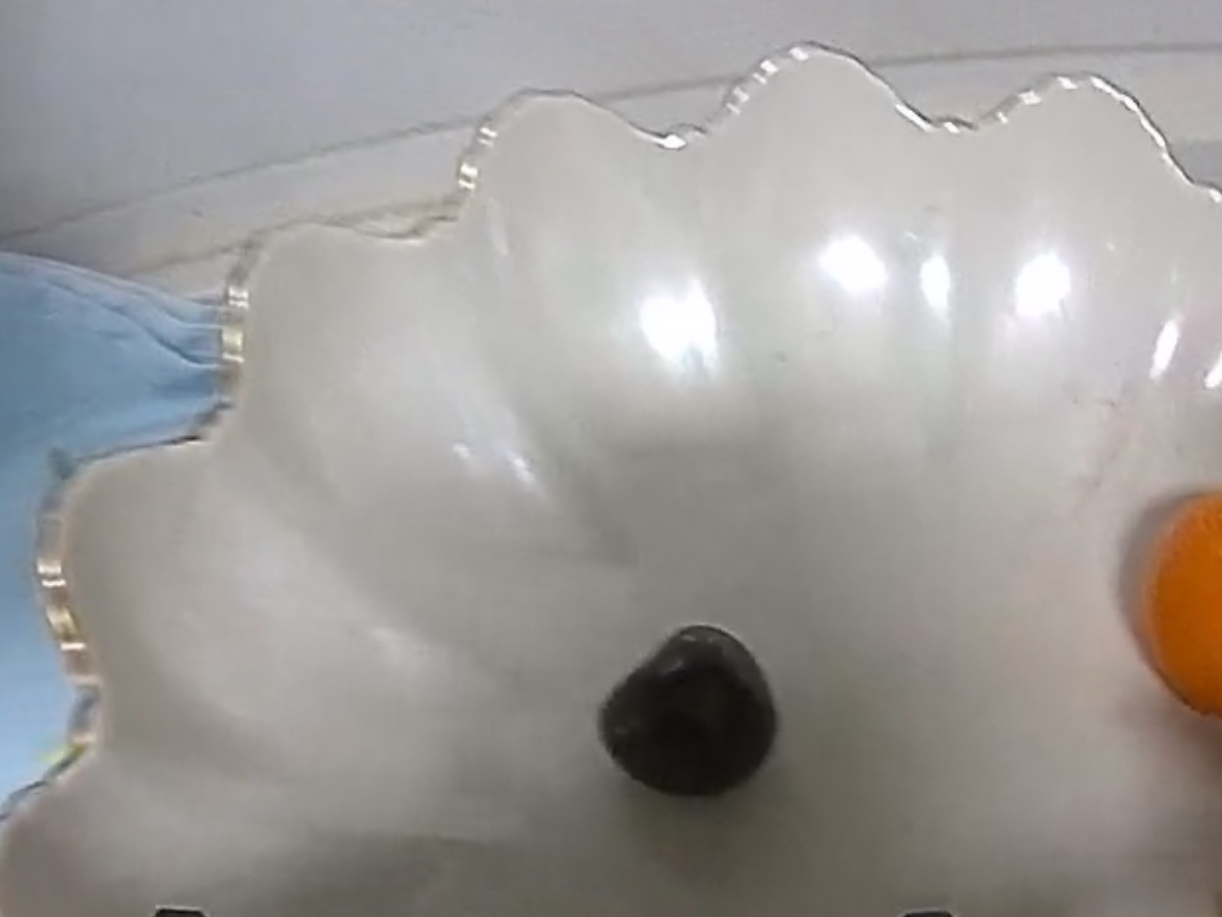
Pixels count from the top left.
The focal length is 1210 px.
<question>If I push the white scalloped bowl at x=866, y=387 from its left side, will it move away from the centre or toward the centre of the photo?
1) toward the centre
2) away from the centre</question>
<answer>2) away from the centre</answer>
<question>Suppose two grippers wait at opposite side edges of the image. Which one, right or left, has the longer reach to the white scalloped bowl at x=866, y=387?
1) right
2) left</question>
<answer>2) left</answer>
